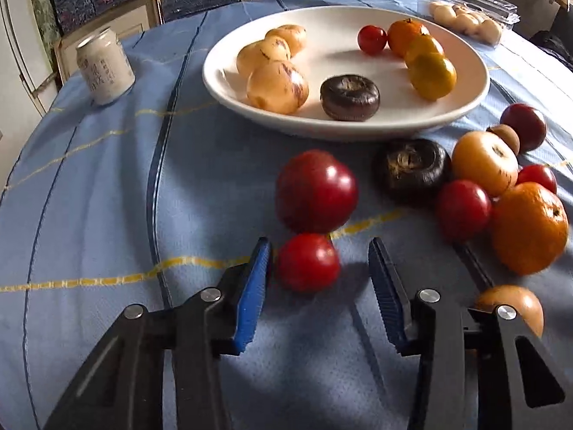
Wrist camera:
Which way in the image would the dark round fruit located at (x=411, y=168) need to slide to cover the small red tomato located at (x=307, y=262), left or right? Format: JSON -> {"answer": "left"}
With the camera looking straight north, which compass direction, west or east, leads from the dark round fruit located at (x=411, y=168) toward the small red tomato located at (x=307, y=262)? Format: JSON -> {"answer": "west"}
